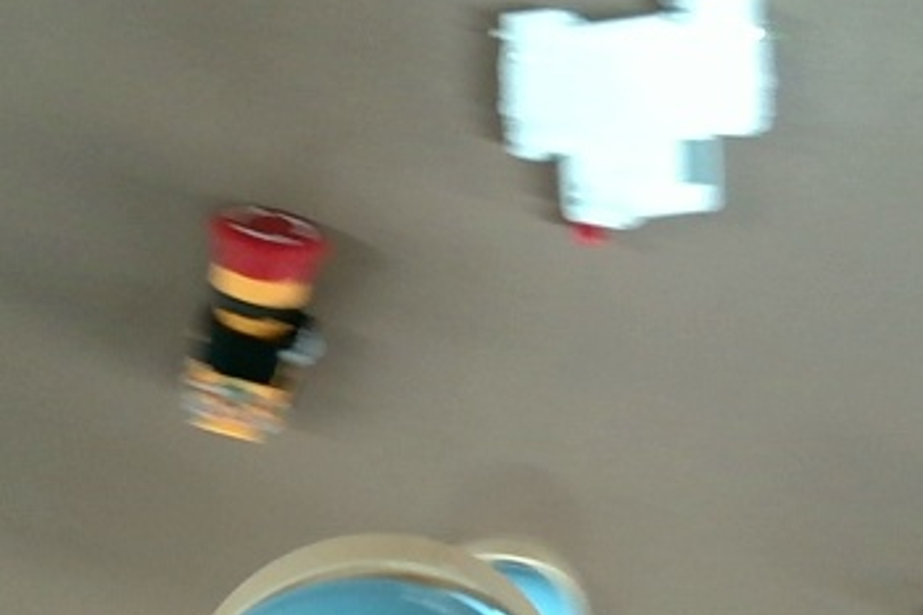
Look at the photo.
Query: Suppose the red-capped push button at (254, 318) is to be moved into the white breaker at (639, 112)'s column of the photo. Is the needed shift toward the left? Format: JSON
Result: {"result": "no"}
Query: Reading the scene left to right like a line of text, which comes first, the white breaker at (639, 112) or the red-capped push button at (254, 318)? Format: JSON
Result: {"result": "the red-capped push button"}
